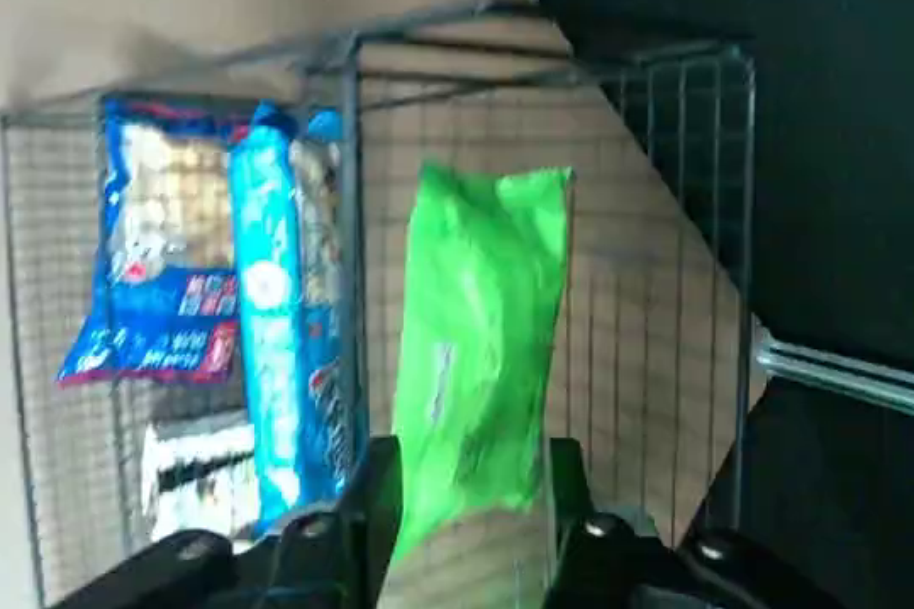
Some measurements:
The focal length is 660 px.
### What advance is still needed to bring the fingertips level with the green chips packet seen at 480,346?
36 millimeters.

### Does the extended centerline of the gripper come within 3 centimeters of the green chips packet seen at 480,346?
Yes.

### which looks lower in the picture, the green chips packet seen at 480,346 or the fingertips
The fingertips.

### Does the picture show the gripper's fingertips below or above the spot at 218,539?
Above.

